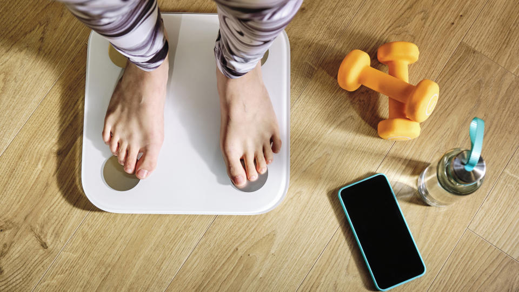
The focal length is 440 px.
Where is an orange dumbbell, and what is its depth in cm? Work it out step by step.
Pixel: (388, 85)
Edges: (340, 64), (434, 106)
Size in pixels = sqrt((434 - 340)**2 + (106 - 64)**2) = 103 px
Physical size ~ 14.5 cm
Distance = focal length * physical size / size in pixels = 440 * 14.5 / 103 = 61.9 cm
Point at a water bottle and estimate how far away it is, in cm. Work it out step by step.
Pixel: (454, 171)
Edges: (427, 204), (484, 123)
Size in pixels = sqrt((484 - 427)**2 + (204 - 123)**2) = 99 px
Physical size ~ 13.2 cm
Distance = focal length * physical size / size in pixels = 440 * 13.2 / 99 = 58.7 cm
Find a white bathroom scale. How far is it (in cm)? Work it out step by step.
Pixel: (183, 131)
Edges: (86, 194), (288, 60)
Size in pixels = sqrt((288 - 86)**2 + (194 - 60)**2) = 242 px
Physical size ~ 36.1 cm
Distance = focal length * physical size / size in pixels = 440 * 36.1 / 242 = 65.6 cm
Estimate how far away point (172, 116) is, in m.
0.661
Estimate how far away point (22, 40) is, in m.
0.699
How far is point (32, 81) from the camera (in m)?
0.689
